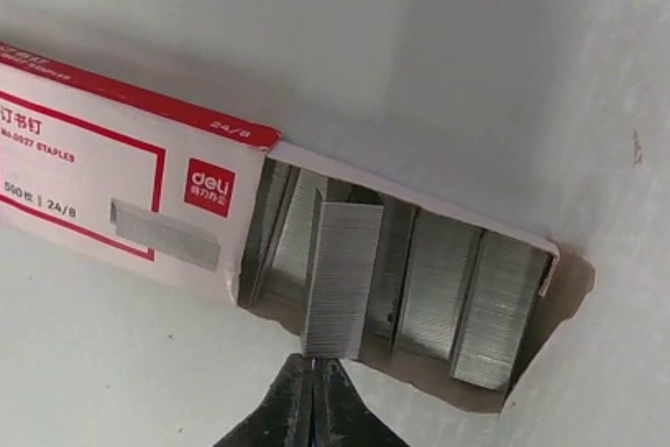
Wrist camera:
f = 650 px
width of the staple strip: 0.5 inches
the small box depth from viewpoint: 5.1 inches
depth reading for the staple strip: 4.9 inches
